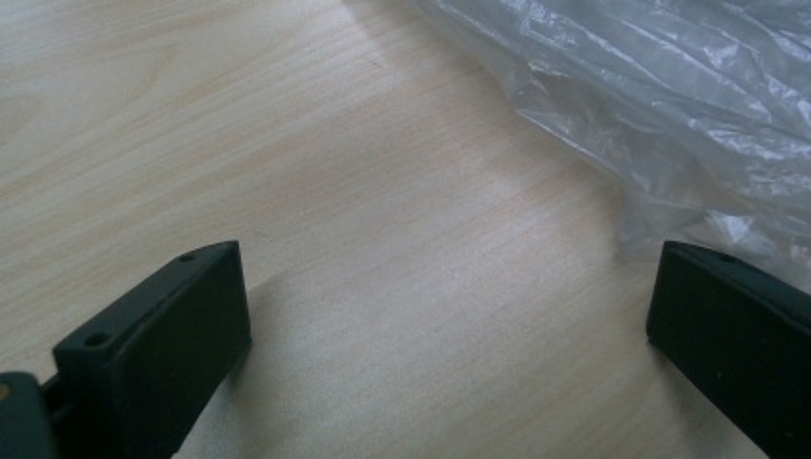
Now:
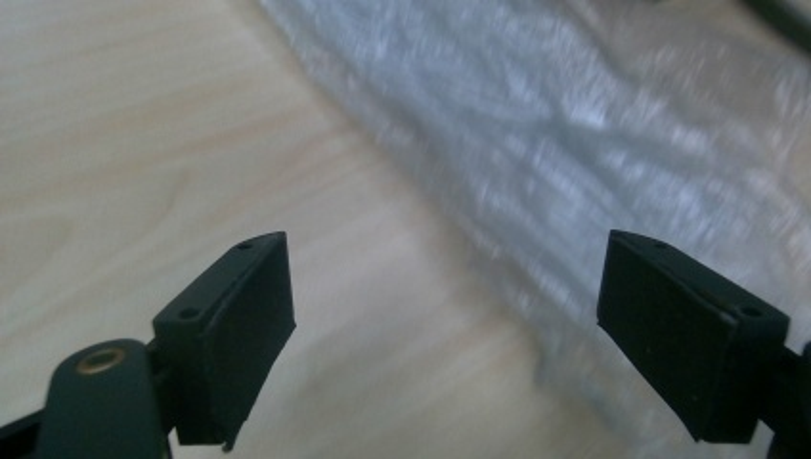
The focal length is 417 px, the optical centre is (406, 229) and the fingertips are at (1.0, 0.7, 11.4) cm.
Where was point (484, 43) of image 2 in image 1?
out of view
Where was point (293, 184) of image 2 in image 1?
[293, 55]
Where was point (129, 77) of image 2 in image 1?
out of view
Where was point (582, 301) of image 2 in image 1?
[678, 155]
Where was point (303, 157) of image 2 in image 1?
[305, 28]
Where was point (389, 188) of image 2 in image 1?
[407, 53]
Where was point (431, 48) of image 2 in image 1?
out of view
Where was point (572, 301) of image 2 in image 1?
[667, 155]
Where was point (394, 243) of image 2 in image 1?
[416, 108]
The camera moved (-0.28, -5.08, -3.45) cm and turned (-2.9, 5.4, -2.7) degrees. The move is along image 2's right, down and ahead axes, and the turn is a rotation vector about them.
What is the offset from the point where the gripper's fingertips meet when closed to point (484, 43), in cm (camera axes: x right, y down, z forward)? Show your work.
Match in image 1: out of view, so can't triangulate
Depth by eye ≈ 21.3 cm
Right of the camera ≈ 4.1 cm
Down from the camera ≈ -9.6 cm
From the fingertips = (right, down, depth) − fingertips = (4.1, -9.6, 21.3) − (1.0, 0.7, 11.4) = (3.1, -10.3, 9.9) cm
Between the fingers? no
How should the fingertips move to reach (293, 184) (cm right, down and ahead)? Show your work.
Match in image 1: (293, 55)
Lens distortion: small
Corrected for the turn = (293, 55) rotated by (2.9, -5.4, 2.7) degrees = (256, 17)
Parallax in y = 17 − 184 = -167 px
Pixels from centre = 17 − 229 = -212 px
Depth = (focal length × move down − pixels from centre × move ahead) ÷ parallax = (417 × (-5.08) − (-212) × (-3.45)) ÷ (-167) = (-2118.36 − 731.4) ÷ (-167) = -2849.76 ÷ (-167) = 17.1 cm
Right of the camera = (x − centre x) × depth ÷ focal length = (293 − 406) × 17.1 ÷ 417 = -4.6 cm
Down from the camera = (y − centre y) × depth ÷ focal length = (184 − 229) × 17.1 ÷ 417 = -1.8 cm
From the fingertips = (right, down, depth) − fingertips = (-4.6, -1.8, 17.1) − (1.0, 0.7, 11.4) = (-5.6, -2.5, 5.7) cm
Between the fingers? no
